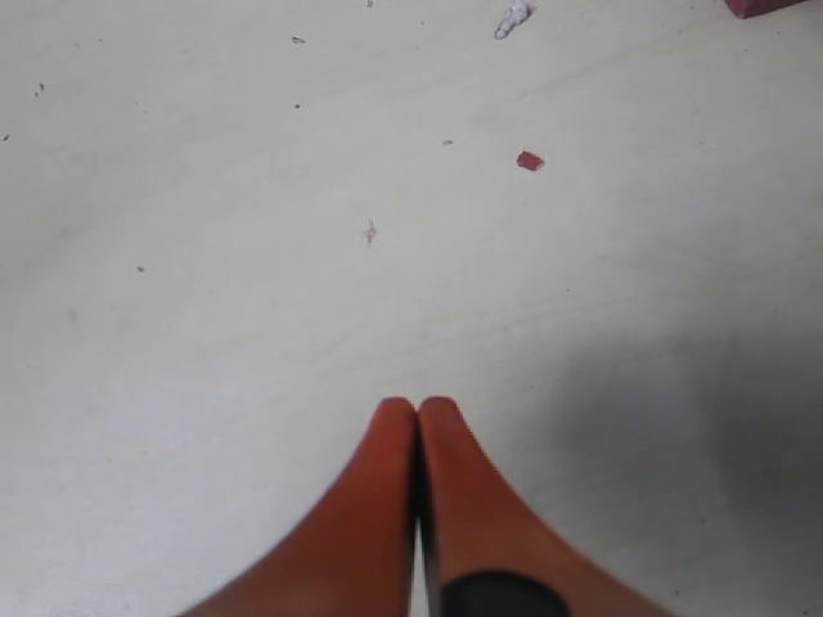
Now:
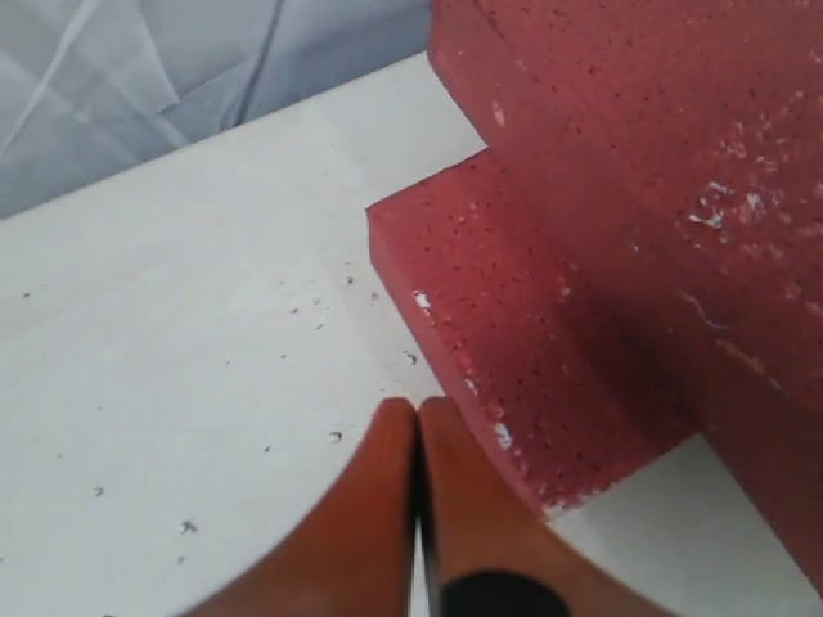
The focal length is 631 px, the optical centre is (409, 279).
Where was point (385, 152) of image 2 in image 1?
out of view
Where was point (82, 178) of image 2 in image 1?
out of view
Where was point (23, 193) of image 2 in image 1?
out of view
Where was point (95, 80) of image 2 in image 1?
out of view
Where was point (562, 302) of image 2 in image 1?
out of view
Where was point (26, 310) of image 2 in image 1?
out of view
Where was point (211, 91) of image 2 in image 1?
out of view
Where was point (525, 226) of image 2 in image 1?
out of view
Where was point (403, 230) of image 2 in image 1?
out of view
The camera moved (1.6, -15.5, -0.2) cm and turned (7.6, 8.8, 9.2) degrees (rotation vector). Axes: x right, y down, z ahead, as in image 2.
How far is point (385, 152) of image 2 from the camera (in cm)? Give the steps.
Same point in image 1: out of view, so can't triangulate
Estimated depth ≈ 29.1 cm
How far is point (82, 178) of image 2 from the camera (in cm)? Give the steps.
Same point in image 1: out of view, so can't triangulate
Estimated depth ≈ 28.8 cm
